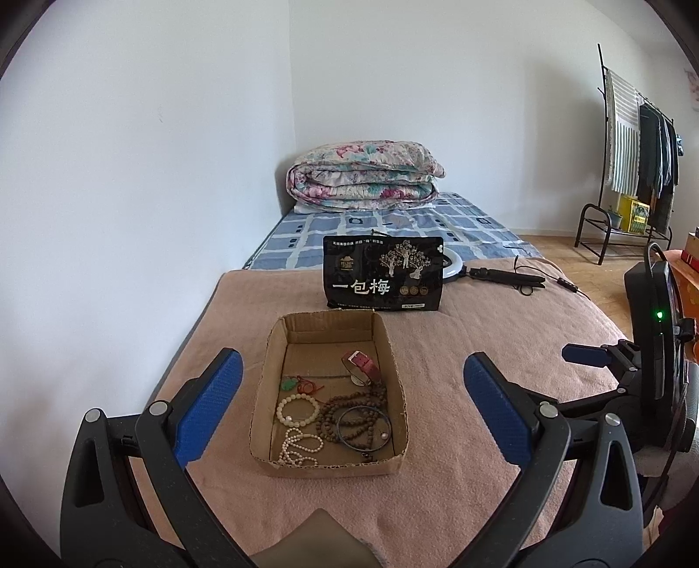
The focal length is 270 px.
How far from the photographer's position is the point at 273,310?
55.9 cm

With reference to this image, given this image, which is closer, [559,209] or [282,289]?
[282,289]

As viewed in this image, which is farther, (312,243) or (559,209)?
(559,209)

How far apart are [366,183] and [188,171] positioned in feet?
2.85

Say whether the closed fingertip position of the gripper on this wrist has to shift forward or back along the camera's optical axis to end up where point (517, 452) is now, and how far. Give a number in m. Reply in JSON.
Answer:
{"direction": "back", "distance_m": 0.072}

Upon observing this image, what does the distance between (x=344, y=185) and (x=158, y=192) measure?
0.91 m

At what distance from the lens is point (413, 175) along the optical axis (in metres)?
1.18

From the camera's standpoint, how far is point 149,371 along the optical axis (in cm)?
35.3

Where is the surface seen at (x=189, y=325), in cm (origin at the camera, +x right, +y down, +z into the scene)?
(-34.6, 10.7, 50.0)

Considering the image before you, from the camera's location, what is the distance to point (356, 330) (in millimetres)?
456

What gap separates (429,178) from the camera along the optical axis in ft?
3.88

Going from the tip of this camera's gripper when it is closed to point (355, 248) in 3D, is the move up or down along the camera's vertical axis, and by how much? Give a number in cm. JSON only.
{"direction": "up", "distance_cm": 8.6}

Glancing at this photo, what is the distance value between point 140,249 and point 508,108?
82.59 inches

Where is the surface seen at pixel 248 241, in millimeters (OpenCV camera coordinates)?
(-341, -113, 857)

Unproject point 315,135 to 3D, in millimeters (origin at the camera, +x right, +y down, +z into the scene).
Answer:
(-215, -875, 1522)

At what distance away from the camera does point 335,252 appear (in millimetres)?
526

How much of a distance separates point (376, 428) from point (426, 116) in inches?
67.84

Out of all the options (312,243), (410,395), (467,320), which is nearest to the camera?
(410,395)

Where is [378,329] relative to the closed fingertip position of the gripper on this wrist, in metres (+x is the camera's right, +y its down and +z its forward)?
(0.046, 0.054, 0.304)

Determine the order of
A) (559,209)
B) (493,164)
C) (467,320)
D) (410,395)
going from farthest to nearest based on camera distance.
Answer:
(559,209) > (493,164) > (467,320) > (410,395)

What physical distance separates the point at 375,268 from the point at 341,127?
133.1cm

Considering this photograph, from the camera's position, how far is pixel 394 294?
0.53m

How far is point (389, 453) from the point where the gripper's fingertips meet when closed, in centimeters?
23.5

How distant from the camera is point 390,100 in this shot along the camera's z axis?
1.41 meters

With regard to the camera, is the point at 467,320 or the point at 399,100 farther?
the point at 399,100

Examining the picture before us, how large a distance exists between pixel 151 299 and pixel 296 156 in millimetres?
1409

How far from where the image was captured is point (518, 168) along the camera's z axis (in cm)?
157.2
